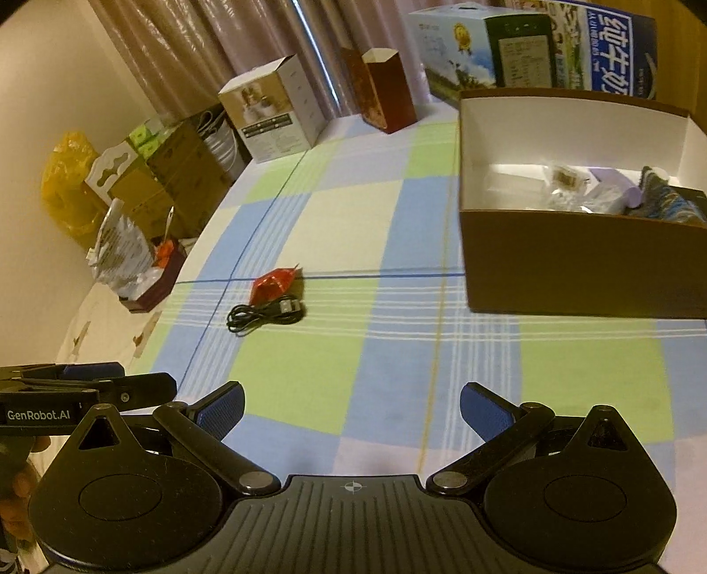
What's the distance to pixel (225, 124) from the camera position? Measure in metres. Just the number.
1.315
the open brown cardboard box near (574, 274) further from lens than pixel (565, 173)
no
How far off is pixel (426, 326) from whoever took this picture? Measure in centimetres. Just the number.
30.4
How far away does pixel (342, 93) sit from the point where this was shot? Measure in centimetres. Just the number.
126.3
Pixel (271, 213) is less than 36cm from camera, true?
no
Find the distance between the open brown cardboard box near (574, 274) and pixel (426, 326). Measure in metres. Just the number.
0.143
